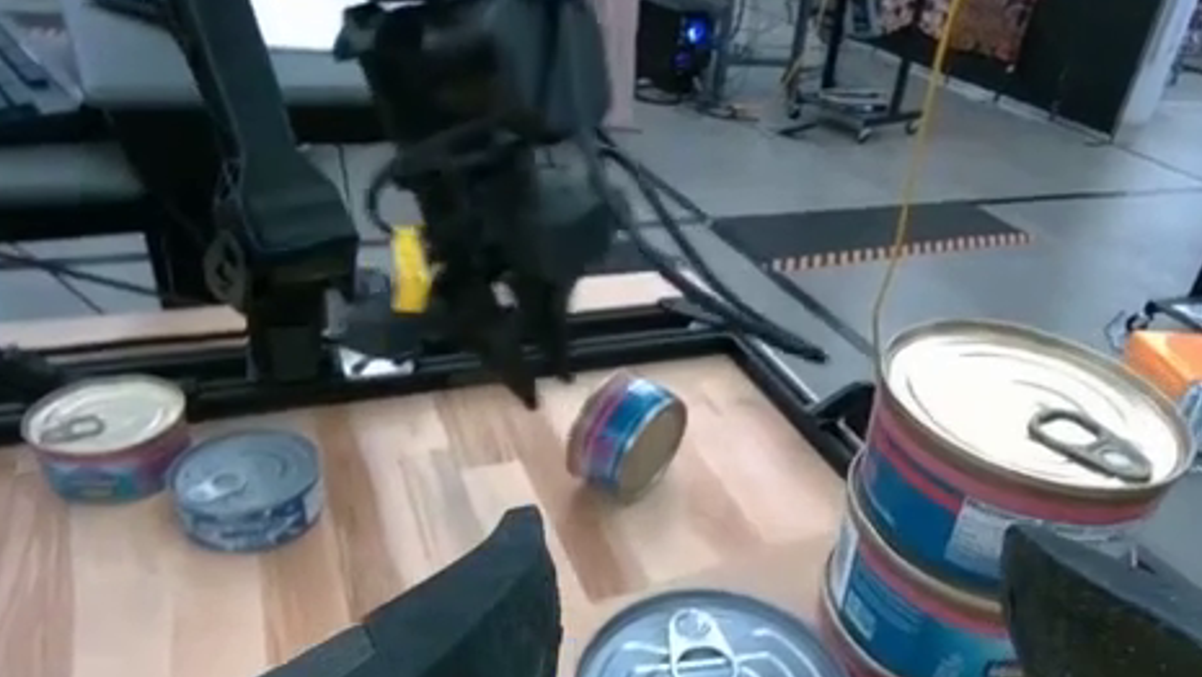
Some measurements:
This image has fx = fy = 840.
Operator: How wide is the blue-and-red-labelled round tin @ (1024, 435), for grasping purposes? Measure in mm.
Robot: approximately 73 mm
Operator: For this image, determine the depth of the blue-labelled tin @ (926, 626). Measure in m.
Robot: approximately 0.233 m
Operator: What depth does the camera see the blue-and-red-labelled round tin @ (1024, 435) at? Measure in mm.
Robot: approximately 218 mm
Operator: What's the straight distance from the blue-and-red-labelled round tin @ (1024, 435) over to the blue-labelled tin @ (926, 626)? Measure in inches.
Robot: approximately 2.4 in
